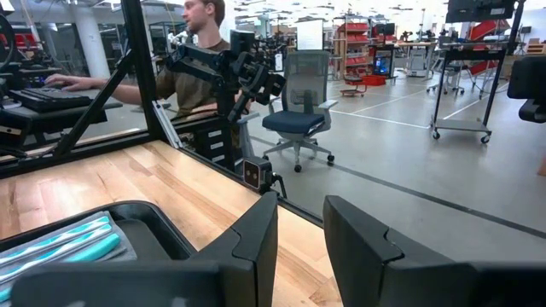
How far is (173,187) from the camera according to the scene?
48.2 centimetres

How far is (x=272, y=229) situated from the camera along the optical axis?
8.2cm

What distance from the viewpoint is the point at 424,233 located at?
142.7 cm

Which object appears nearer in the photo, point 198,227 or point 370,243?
point 370,243

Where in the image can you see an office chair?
(299, 110)

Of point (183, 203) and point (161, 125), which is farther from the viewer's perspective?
point (161, 125)

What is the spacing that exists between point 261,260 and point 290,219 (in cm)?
32.0

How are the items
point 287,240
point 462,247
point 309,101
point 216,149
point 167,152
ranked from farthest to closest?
point 309,101
point 462,247
point 216,149
point 167,152
point 287,240

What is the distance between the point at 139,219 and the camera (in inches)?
15.48

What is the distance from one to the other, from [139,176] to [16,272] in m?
0.251

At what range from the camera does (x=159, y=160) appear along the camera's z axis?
1.958 ft

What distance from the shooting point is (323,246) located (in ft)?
1.071

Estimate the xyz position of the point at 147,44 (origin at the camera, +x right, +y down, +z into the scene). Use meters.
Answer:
(-0.313, -0.270, 0.669)

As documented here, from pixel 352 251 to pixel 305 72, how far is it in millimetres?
2180

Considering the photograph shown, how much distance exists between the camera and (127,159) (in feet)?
2.006

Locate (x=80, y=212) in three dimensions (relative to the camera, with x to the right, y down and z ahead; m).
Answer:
(-0.300, 0.088, 0.421)

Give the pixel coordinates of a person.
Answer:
[198, 90]

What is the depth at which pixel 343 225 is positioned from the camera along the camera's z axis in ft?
0.267

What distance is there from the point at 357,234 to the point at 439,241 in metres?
1.580
